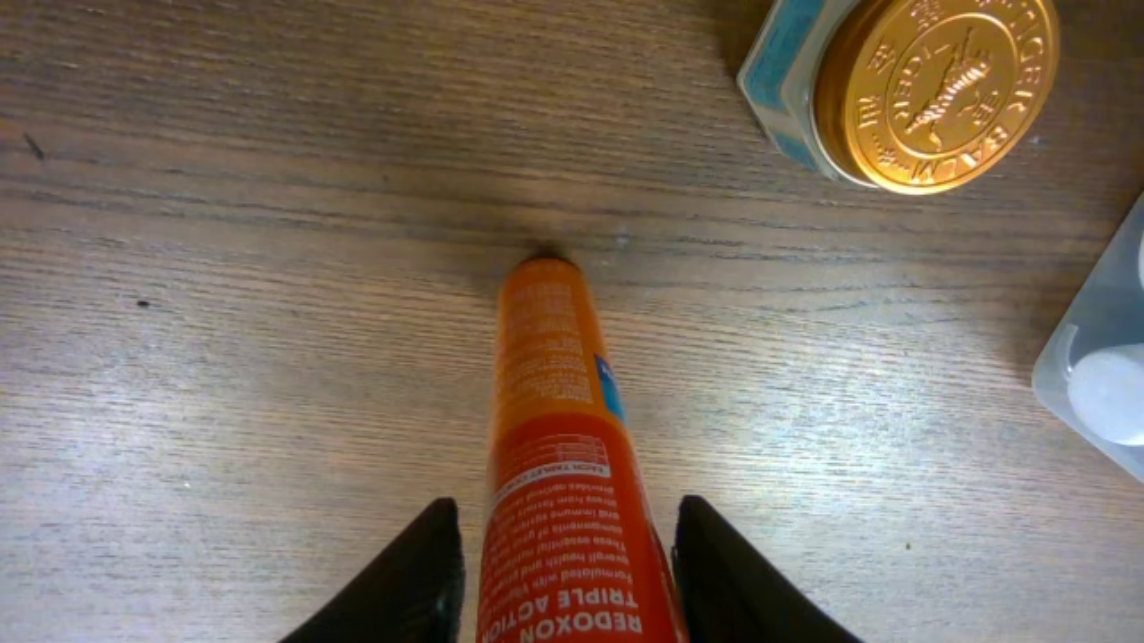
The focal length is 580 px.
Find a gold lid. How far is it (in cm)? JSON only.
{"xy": [939, 65], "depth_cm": 10.1}
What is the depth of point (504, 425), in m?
0.105
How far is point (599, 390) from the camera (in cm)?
11.0
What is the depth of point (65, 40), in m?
0.133
